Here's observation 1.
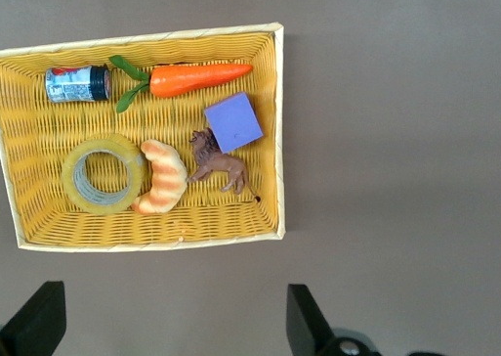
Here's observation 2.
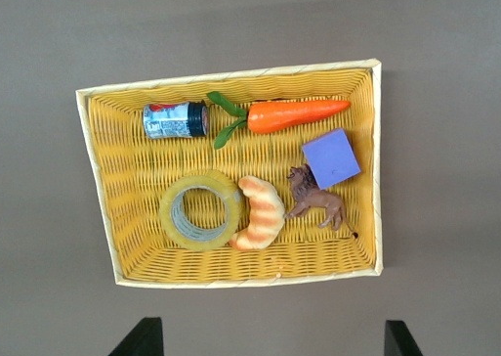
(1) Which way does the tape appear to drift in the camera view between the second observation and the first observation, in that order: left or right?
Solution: left
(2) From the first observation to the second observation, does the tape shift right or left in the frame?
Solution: right
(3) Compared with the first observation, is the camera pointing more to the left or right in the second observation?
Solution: left
